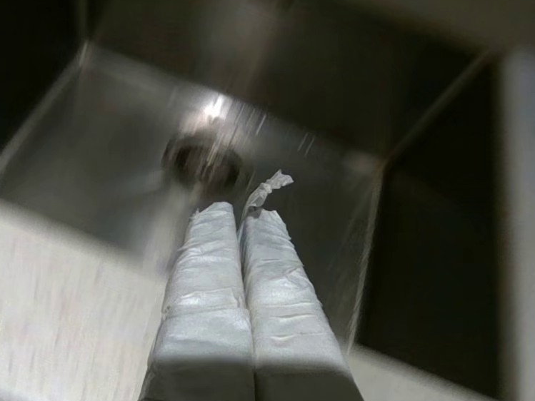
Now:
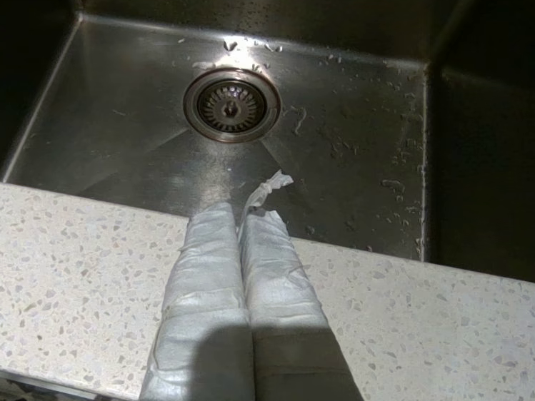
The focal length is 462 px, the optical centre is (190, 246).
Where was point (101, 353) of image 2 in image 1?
[68, 377]
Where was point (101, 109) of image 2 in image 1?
[86, 144]
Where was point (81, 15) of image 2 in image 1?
[85, 54]
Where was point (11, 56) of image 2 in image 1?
[13, 78]
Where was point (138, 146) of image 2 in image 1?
[115, 187]
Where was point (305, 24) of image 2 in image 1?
[285, 113]
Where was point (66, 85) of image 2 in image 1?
[57, 115]
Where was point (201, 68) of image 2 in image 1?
[187, 128]
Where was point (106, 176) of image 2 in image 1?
[79, 208]
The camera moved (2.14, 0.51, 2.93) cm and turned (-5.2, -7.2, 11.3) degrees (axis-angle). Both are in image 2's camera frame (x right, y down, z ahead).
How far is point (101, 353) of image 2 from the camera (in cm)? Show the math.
Match in image 1: (68, 377)
Lens distortion: small
Corrected for the turn = (68, 377) rotated by (5.2, 7.2, -11.3) degrees = (153, 345)
Parallax in x = 153 - 101 = 52 px
Pixels from centre = 153 - 190 = -37 px
Depth = (focal length * move right - pixels from centre * move ahead) / parallax = (462 * 2.14 - (-37) * 2.93) / 52 = (988.68 - (-108.41)) / 52 = 1097.09 / 52 = 21.1 cm
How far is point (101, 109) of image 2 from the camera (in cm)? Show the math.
Match in image 1: (86, 144)
Lens distortion: small
Corrected for the turn = (86, 144) rotated by (5.2, 7.2, -11.3) degrees = (122, 119)
Parallax in x = 122 - 101 = 21 px
Pixels from centre = 122 - 190 = -68 px
Depth = (focal length * move right - pixels from centre * move ahead) / parallax = (462 * 2.14 - (-68) * 2.93) / 21 = (988.68 - (-199.24)) / 21 = 1187.92 / 21 = 56.6 cm
